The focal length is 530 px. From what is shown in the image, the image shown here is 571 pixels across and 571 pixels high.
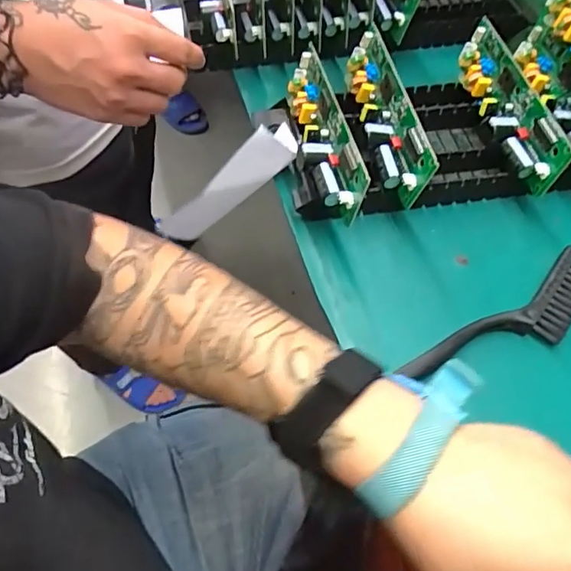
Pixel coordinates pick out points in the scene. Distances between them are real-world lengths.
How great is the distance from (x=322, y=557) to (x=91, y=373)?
0.600 meters

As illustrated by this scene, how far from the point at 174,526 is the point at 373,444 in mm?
286

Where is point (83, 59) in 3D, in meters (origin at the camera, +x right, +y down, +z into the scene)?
(-0.137, -0.153, 0.350)

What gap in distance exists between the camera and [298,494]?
0.561 metres

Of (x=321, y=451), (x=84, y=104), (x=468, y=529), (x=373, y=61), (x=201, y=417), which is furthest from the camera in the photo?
(x=201, y=417)

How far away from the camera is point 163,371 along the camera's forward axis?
31.2cm

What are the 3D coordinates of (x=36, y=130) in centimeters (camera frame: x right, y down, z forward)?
(-23.9, -14.9, 50.0)

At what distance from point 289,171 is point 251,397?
0.285 m

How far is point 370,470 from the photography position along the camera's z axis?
258 millimetres

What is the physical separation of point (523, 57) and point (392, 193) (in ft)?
0.755

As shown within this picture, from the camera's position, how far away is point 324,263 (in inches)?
17.52

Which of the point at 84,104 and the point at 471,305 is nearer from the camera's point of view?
the point at 84,104

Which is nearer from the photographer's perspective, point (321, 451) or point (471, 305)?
point (321, 451)

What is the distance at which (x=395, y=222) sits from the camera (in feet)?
1.587

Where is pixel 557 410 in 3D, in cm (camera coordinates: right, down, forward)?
(20.0, 9.2, 38.9)

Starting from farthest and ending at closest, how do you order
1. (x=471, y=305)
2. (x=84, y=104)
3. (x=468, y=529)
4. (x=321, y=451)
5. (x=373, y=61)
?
1. (x=373, y=61)
2. (x=471, y=305)
3. (x=84, y=104)
4. (x=321, y=451)
5. (x=468, y=529)

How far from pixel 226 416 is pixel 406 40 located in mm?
477

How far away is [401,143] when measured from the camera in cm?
45.8

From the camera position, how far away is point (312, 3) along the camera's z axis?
0.550 m

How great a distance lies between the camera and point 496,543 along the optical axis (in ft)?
0.772

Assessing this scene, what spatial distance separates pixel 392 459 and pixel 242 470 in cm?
31.5

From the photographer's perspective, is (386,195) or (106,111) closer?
(106,111)

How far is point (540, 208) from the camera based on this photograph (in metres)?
0.500
